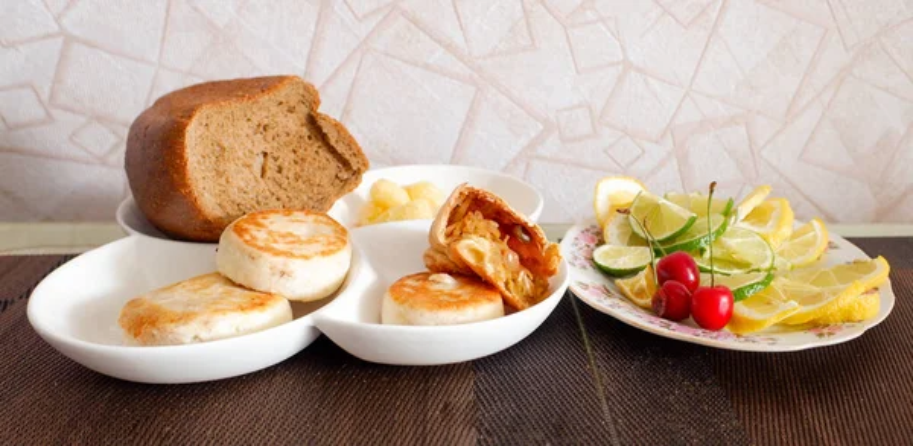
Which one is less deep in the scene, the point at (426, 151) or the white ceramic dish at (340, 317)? the white ceramic dish at (340, 317)
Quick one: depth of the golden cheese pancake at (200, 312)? 62.1 cm
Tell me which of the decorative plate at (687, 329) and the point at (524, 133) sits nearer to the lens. the decorative plate at (687, 329)
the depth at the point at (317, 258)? 66.9 cm
